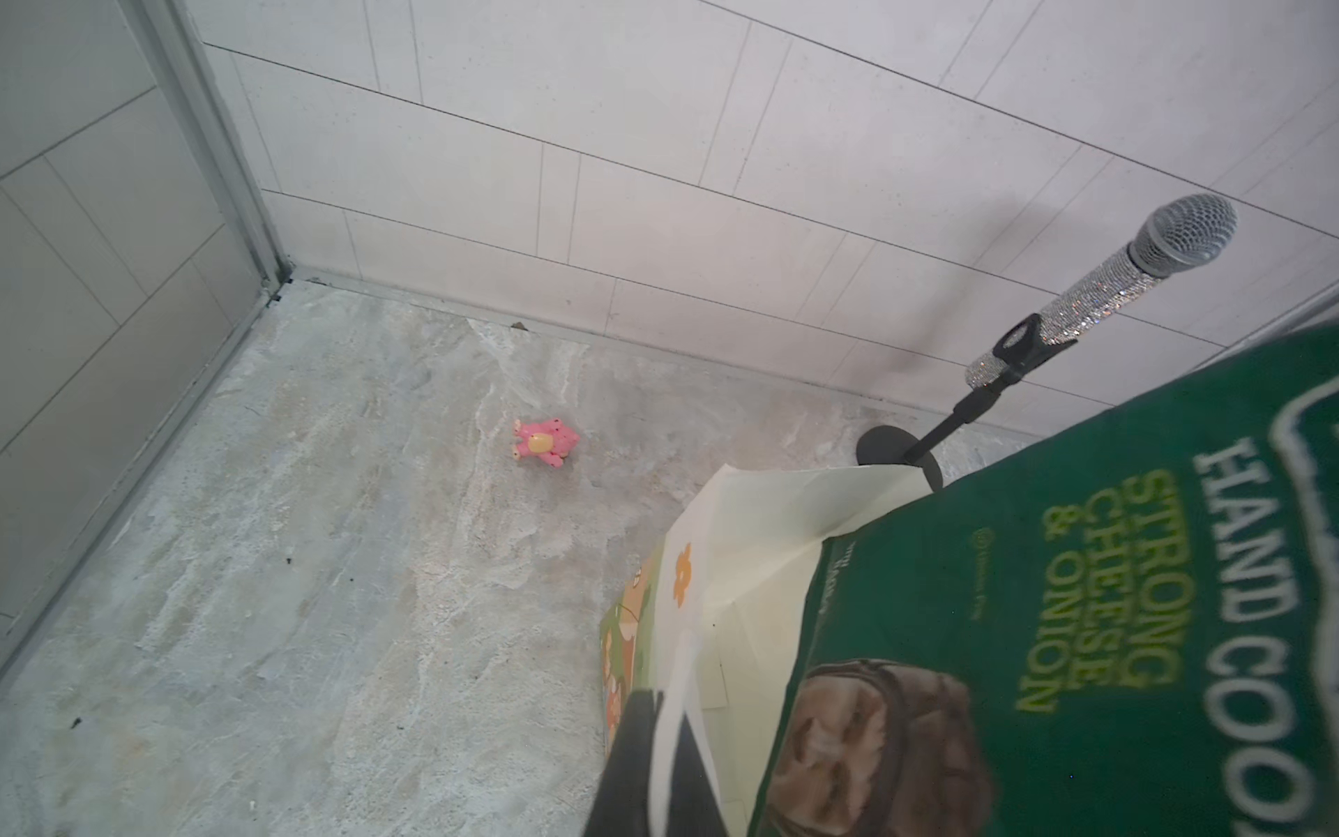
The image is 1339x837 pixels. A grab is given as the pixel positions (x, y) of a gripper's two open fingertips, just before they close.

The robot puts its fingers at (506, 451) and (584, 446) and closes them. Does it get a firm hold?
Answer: Yes

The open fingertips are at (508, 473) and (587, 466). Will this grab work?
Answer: No

